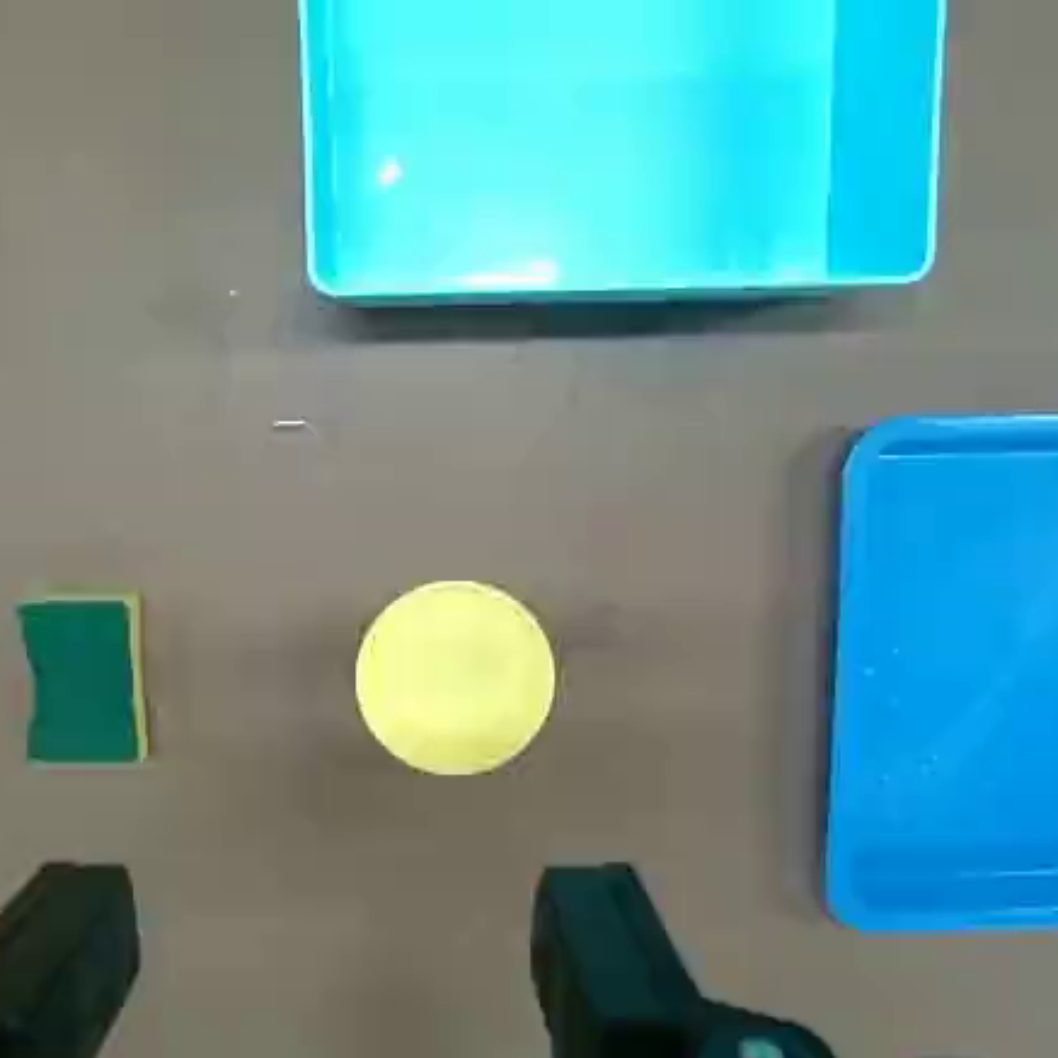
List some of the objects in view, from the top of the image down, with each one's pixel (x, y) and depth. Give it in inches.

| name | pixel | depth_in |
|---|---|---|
| blue plastic tray | [456, 148] | 21.9 |
| green and yellow sponge | [83, 652] | 23.1 |
| yellow round disc | [456, 676] | 22.7 |

